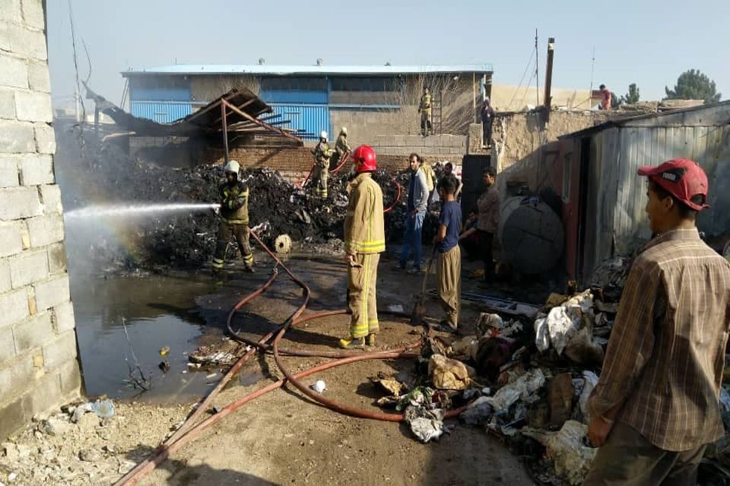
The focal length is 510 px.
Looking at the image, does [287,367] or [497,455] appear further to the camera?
[287,367]

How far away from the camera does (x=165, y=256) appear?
1041 cm

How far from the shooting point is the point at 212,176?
13453mm

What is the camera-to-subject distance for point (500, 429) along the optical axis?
393cm

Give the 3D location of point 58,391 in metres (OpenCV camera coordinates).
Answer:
(-2.62, 1.27, 4.32)

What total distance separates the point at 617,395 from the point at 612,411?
0.09 m

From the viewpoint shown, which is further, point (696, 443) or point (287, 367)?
point (287, 367)

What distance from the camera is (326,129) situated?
29.9 metres

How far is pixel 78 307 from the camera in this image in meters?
7.36

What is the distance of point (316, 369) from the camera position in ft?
16.4

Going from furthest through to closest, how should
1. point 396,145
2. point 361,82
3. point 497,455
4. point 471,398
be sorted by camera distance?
point 361,82, point 396,145, point 471,398, point 497,455

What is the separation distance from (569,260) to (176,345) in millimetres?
6166

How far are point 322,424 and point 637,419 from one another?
8.79ft

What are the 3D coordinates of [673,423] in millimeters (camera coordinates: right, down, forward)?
(1212, 708, 1985)

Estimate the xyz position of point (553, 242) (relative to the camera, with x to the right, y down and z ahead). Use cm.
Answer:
(312, -2, 838)

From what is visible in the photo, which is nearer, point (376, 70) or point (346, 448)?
point (346, 448)

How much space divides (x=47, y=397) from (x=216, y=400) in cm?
136

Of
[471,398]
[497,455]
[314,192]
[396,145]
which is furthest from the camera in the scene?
[396,145]

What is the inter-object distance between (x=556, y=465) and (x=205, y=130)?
50.5 ft

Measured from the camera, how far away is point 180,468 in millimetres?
3510

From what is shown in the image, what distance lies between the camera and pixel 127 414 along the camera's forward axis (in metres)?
4.31

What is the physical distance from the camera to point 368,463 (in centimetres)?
364

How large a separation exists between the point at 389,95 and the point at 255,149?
14.2 m
